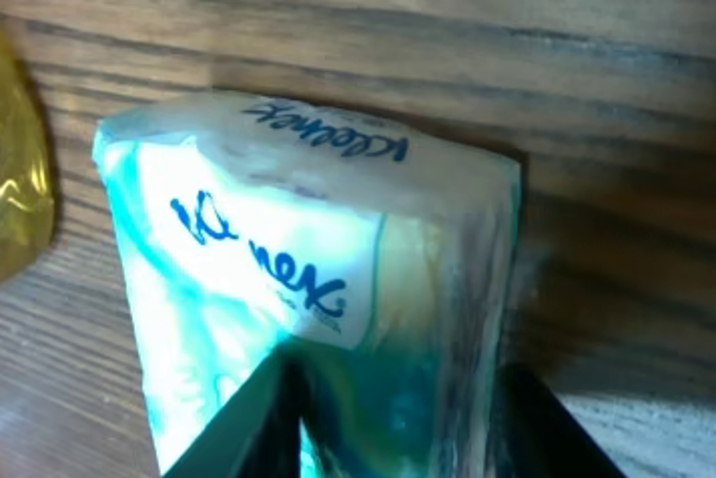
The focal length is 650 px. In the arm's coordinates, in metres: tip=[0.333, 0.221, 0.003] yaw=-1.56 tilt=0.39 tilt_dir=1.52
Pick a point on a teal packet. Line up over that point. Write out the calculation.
Teal packet: pixel (315, 223)
Spot straight below the gripper: (413, 392)
Offset right in the image ≈ -0.008 m
Offset up in the image ≈ 0.031 m
Image right, in the arm's axes = (cos(yaw), sin(yaw)) = (cos(-1.56), sin(-1.56)) = (0.011, -1.000)
Image up, in the arm's axes = (-sin(yaw), cos(yaw)) = (1.000, 0.011)
Move = offset right × image right + offset up × image up = -0.008 × (0.011, -1.000) + 0.031 × (1.000, 0.011) = (0.031, 0.008) m
Target = tip + move = (0.333, 0.221) + (0.031, 0.008) = (0.364, 0.229) m
Length of the move = √(0.031² + 0.008²) = 0.032 m
Lined up to begin with (within 0.02 m)? 0.032 ≥ 0.02, so no
